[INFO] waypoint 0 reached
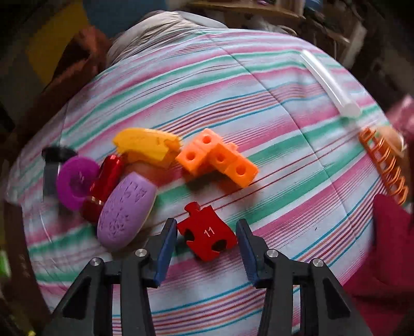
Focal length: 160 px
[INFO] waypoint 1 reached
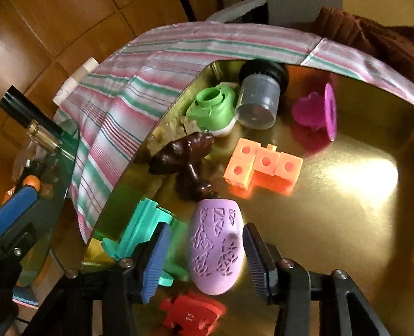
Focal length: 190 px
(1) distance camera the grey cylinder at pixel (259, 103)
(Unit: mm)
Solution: Close to 165 mm.
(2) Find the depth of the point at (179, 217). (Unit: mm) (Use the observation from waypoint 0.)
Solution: 132 mm, roughly.
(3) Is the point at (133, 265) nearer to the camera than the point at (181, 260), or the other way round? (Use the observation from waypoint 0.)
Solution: The point at (133, 265) is nearer.
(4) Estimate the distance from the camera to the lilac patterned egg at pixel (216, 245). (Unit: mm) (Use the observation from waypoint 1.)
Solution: Looks like 124 mm.
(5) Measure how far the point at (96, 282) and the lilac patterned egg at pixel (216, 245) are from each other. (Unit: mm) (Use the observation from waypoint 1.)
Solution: Looks like 84 mm.
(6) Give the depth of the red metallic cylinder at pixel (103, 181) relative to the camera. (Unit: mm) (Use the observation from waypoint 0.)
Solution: Estimated at 129 mm.
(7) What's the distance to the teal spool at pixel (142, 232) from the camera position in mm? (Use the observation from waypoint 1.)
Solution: It's about 135 mm away.
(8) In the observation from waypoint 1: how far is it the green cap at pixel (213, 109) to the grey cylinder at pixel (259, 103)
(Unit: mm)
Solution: Best guess: 45 mm.
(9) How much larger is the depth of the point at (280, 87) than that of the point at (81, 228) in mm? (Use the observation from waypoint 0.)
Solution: Close to 40 mm.
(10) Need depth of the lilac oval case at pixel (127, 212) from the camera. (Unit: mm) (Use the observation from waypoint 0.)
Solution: Roughly 112 mm from the viewpoint.
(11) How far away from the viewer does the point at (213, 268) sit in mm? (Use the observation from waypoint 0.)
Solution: Somewhere near 115 mm.
